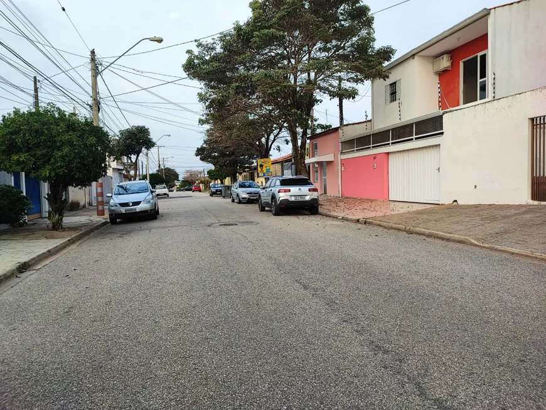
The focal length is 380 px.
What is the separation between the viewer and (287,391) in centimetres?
271

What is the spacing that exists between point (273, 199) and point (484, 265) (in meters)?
10.1

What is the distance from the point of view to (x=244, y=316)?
4.18 metres

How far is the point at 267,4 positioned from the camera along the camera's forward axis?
17.3 metres

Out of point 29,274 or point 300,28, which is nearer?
point 29,274

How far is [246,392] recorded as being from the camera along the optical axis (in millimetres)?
2711

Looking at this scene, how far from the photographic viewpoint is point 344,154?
2320cm

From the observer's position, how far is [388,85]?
20.0m

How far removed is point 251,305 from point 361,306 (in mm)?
1289

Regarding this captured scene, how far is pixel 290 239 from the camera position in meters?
9.40

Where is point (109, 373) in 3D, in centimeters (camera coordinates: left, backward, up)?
(131, -303, -135)

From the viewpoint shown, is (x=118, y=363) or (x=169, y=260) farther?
(x=169, y=260)

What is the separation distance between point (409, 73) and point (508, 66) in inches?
219

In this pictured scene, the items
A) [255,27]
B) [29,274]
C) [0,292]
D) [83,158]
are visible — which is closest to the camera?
[0,292]

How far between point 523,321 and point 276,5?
16.5 m

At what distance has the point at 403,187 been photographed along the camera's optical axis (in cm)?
1741

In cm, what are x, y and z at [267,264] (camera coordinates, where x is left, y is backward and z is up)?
(9, -668, -105)

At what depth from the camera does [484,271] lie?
19.7 feet

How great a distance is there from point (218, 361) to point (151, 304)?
6.08 ft

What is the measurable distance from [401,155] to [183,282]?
14301mm

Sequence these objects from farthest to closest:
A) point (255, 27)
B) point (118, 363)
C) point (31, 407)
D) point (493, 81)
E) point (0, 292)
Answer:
point (255, 27) → point (493, 81) → point (0, 292) → point (118, 363) → point (31, 407)

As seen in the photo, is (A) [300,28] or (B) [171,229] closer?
(B) [171,229]

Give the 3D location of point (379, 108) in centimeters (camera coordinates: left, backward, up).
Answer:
(-586, -2089, 529)
